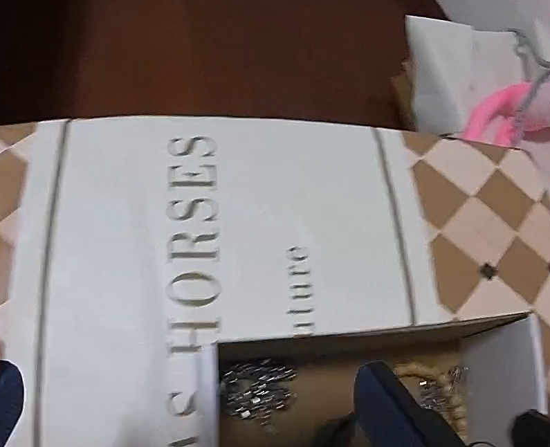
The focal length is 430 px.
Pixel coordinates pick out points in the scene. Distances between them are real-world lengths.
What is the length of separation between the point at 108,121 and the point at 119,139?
0.018 metres

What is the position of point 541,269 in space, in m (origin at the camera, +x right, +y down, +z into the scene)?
(0.225, 0.034, 0.303)

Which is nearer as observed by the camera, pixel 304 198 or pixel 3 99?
pixel 304 198

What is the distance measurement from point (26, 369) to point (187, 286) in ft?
0.343

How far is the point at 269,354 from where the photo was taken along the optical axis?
20.3cm

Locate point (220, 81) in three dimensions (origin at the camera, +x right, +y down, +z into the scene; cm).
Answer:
(-11.0, -30.9, 88.3)

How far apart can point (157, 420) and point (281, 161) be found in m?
0.179

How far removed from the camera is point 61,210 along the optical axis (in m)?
0.236

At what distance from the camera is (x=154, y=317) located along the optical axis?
22.5cm

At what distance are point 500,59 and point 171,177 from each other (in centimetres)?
83.6

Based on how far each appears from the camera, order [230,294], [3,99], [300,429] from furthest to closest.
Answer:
[3,99] > [230,294] > [300,429]

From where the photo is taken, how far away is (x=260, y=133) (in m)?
0.290

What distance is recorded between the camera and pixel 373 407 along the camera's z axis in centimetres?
10.3

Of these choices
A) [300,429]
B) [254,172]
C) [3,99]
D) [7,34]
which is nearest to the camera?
[300,429]

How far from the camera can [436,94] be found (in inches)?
29.15

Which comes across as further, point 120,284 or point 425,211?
point 425,211

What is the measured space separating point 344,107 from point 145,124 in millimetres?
729

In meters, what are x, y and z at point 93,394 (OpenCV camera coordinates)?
(-0.094, 0.092, 0.200)

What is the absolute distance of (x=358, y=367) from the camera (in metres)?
0.237

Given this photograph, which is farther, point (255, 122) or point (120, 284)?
point (255, 122)

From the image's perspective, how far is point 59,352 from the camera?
0.204 meters

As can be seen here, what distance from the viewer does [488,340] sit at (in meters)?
0.228

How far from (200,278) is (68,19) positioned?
951mm
